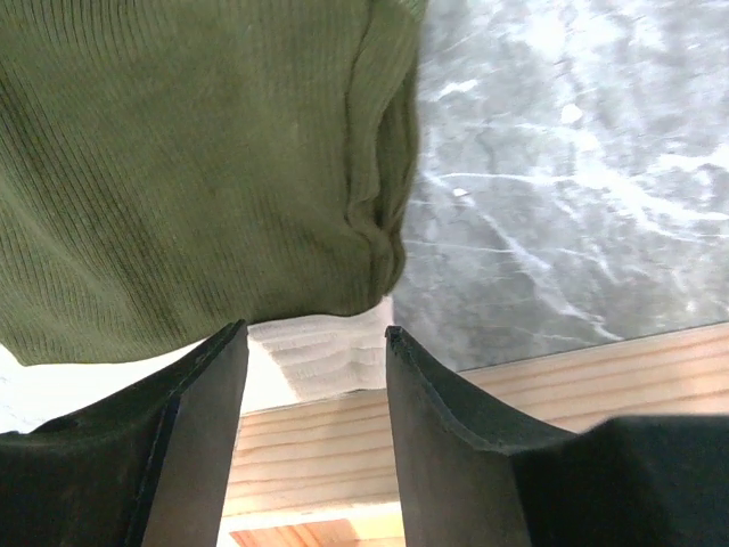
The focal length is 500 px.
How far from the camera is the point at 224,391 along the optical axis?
0.12 metres

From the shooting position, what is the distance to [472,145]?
14.1 centimetres

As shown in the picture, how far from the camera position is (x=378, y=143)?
0.14 meters

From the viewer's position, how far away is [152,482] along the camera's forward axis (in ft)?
0.23

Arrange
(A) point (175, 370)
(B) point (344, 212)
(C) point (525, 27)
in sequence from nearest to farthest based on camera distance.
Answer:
1. (A) point (175, 370)
2. (C) point (525, 27)
3. (B) point (344, 212)

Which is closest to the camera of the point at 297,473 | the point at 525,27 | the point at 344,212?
the point at 525,27

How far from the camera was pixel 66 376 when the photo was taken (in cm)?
19.6

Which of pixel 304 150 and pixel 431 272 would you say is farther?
pixel 431 272

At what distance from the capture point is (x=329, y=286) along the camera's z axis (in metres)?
0.16

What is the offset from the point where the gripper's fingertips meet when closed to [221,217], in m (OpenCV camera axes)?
(-0.028, -0.035, 0.000)

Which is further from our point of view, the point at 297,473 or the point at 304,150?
the point at 297,473

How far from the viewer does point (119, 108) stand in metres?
0.13

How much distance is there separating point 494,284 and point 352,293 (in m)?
0.05

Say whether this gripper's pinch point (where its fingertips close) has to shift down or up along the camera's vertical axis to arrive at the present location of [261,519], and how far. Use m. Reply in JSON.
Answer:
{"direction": "down", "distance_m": 0.066}

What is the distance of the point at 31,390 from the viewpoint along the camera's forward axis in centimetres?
20.1

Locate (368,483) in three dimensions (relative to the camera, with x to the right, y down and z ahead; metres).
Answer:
(0.001, 0.071, 0.167)

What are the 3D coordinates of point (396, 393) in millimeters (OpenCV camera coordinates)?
(7, 28, 116)

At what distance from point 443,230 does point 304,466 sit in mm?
98

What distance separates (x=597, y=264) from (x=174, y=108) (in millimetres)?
138

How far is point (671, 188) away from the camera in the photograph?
150 millimetres

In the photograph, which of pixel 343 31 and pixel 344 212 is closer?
pixel 343 31

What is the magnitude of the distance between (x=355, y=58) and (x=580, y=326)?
0.12 m

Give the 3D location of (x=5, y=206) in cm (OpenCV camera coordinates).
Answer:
(-10.6, -2.0, 13.8)

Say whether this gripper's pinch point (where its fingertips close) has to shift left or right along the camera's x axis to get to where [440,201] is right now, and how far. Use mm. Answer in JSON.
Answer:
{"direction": "right", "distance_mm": 38}

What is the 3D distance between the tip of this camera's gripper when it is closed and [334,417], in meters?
0.06

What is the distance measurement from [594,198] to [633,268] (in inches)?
1.26

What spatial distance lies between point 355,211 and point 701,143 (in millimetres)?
97
